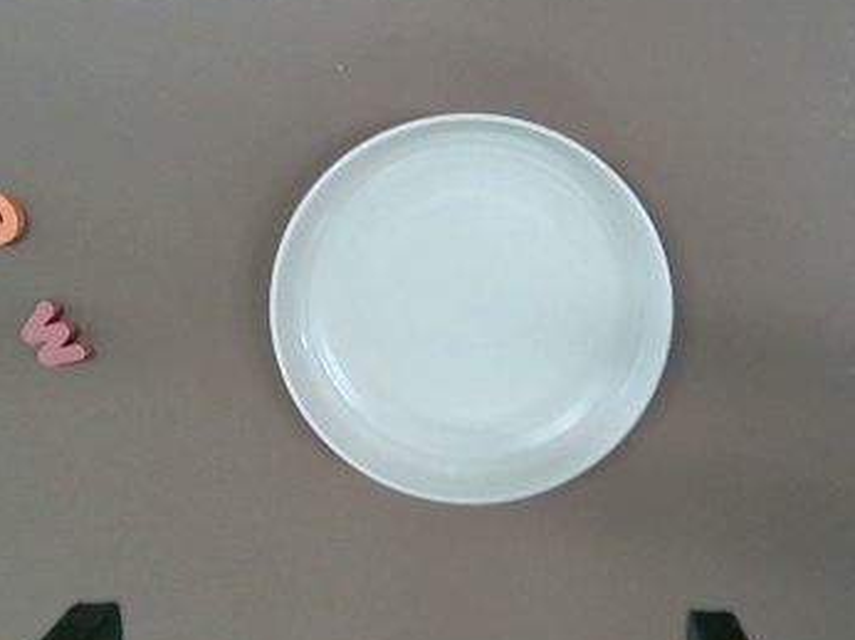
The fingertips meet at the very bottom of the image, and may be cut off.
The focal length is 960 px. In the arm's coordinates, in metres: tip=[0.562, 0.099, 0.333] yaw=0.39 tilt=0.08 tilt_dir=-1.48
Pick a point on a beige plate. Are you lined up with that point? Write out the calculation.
Beige plate: at (470, 307)
Going straight down, the gripper lands at: (463, 277)
Offset right in the picture ≈ 0.003 m
Offset up in the picture ≈ -0.015 m
Picture right, in the arm's axes = (cos(yaw), sin(yaw)) = (cos(0.39), sin(0.39)) = (0.925, 0.380)
Picture up, in the arm's axes = (-sin(yaw), cos(yaw)) = (-0.380, 0.925)
Move = offset right × picture right + offset up × picture up = 0.003 × (0.925, 0.380) + (-0.015) × (-0.380, 0.925) = (0.008, -0.013) m
Target = tip + move = (0.562, 0.099) + (0.008, -0.013) = (0.570, 0.086) m
Length of the move = √(0.008² + (-0.013)²) = 0.015 m
Lined up (within 0.02 m)? 0.015 < 0.02, so yes
